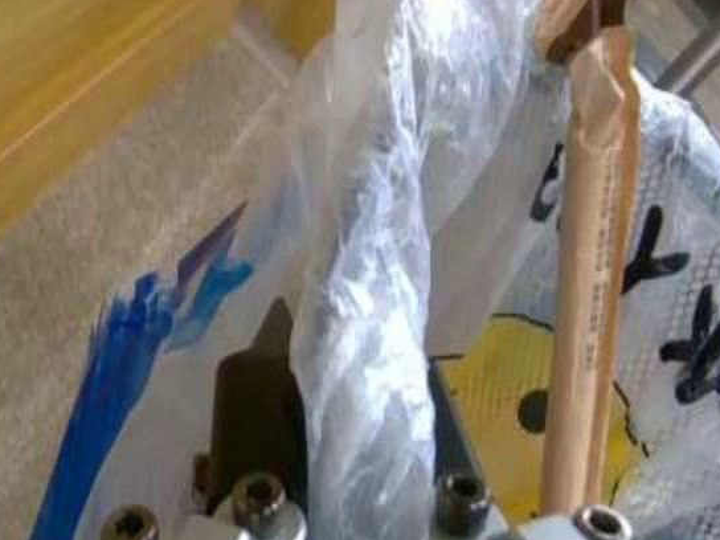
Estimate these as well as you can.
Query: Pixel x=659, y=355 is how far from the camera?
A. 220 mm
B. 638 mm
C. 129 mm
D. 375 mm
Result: A.
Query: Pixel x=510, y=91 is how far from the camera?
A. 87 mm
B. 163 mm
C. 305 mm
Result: B.
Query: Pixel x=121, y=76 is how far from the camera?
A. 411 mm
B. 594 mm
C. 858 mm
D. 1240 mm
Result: B.
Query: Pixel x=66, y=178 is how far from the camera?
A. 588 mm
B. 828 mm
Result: A.
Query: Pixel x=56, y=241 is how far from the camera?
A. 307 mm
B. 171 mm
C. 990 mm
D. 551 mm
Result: D.
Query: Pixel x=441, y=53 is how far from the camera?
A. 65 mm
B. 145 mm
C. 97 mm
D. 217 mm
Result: B.
